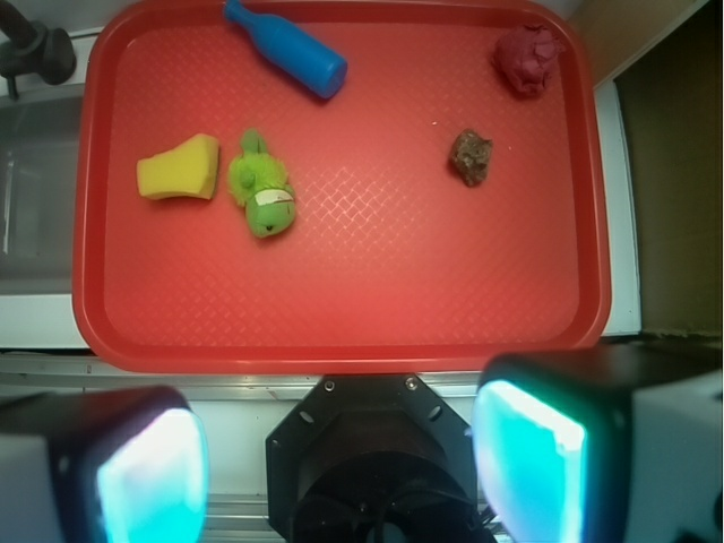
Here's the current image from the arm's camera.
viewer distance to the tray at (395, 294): 11.4 in.
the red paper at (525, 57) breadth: 1.9 in.
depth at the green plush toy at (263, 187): 10.3 in.
